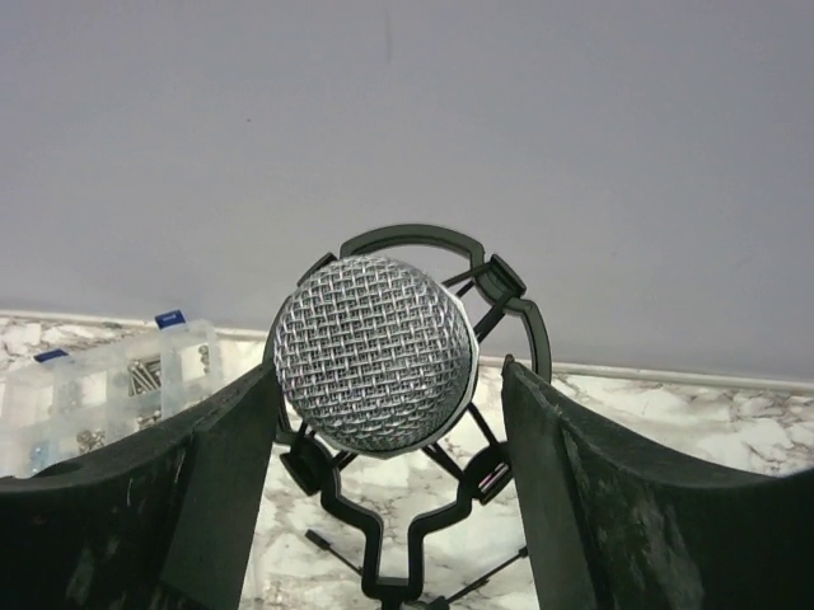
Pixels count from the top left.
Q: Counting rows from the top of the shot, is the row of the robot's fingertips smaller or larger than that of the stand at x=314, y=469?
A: Smaller
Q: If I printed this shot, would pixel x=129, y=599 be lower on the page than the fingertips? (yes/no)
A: Yes
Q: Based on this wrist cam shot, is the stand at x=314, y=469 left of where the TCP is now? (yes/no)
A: Yes
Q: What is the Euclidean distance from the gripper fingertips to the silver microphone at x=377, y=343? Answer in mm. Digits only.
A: 24
